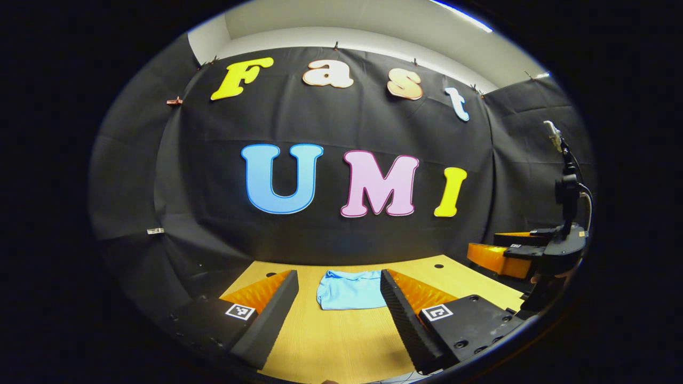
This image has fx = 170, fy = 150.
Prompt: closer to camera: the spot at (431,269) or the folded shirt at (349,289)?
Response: folded shirt at (349,289)

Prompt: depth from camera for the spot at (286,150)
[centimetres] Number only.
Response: 63.1

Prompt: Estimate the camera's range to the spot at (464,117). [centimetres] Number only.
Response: 69.5

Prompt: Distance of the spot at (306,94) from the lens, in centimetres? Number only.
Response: 62.1

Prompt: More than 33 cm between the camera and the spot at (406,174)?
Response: Yes

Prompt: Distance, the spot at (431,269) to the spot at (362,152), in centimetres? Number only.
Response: 73.5

